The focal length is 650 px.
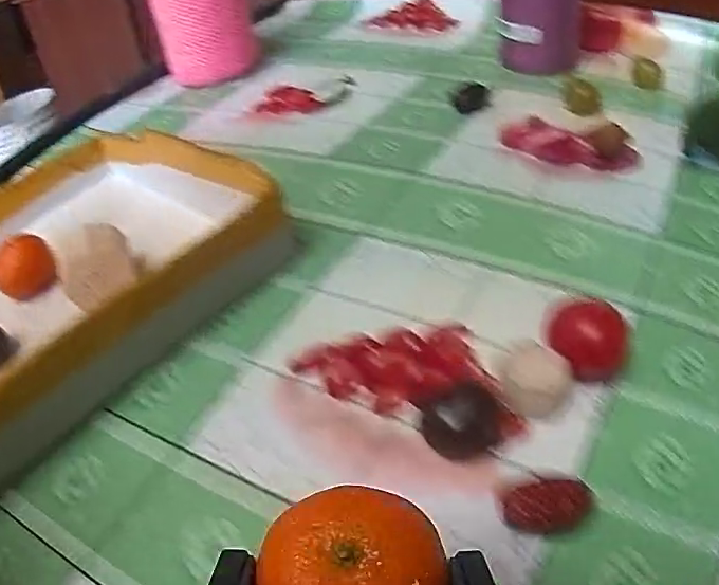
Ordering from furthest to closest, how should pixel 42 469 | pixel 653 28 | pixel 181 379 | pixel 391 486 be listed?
pixel 653 28, pixel 181 379, pixel 42 469, pixel 391 486

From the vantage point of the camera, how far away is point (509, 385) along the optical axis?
21.9cm

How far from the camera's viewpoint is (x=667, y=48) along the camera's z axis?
0.469 meters

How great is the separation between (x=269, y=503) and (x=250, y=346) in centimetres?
7.8

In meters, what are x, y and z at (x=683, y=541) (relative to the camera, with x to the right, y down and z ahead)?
(0.106, 0.076, 0.180)

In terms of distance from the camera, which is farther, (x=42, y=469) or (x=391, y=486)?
(x=42, y=469)

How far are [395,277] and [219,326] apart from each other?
8.1 cm

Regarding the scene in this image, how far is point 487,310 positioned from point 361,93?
0.249 meters

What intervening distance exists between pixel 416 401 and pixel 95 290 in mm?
160

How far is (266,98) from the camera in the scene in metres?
0.478

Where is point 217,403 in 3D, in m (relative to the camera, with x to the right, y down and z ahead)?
(-0.056, 0.043, 0.247)

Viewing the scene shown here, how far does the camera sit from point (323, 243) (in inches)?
12.56

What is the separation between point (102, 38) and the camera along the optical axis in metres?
1.465

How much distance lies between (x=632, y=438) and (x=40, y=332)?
0.271 m

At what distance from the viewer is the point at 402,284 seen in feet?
0.948

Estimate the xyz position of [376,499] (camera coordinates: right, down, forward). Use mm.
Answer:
(3, 37, 111)

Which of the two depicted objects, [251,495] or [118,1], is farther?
[118,1]

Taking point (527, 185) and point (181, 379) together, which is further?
point (527, 185)

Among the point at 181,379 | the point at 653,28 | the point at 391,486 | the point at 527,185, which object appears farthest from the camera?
the point at 653,28

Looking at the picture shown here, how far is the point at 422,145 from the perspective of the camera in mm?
387

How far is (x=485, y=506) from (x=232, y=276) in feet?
0.478

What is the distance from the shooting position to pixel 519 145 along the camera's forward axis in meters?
0.379

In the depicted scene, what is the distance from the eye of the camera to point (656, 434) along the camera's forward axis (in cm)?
21.3
